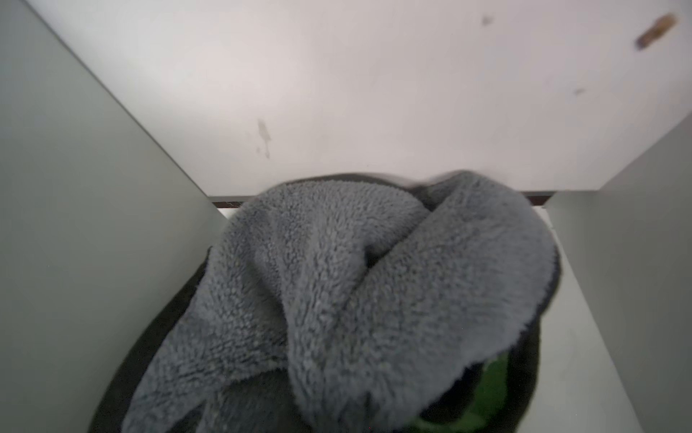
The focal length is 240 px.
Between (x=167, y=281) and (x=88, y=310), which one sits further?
(x=167, y=281)

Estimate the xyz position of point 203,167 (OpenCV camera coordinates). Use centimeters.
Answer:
(-5.3, -1.6, 9.3)

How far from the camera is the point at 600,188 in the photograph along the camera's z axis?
0.312 ft

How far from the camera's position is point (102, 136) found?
69 mm

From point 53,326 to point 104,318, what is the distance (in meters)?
0.011

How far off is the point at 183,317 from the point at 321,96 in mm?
73

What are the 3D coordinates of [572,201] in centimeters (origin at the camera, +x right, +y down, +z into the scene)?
(10.5, -0.5, 10.9)

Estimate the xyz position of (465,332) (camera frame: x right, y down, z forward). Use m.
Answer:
(0.037, 0.033, 0.072)

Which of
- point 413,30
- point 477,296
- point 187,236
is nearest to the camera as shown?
point 413,30

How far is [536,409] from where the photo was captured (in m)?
0.091

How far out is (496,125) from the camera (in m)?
0.072

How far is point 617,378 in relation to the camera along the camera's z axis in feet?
0.305

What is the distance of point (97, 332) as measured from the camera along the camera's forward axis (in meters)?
0.067

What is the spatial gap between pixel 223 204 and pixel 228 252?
46 millimetres

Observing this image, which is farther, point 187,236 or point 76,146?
point 187,236

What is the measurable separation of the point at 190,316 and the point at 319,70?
0.243 feet

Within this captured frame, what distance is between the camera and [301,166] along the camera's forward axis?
0.088m

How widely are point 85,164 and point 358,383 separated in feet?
0.302

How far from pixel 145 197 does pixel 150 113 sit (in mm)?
25

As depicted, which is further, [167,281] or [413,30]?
[167,281]

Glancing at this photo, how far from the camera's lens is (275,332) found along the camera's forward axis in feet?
0.246

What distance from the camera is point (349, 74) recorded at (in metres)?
0.061

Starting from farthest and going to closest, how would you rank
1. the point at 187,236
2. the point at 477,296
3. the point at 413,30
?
the point at 187,236, the point at 477,296, the point at 413,30
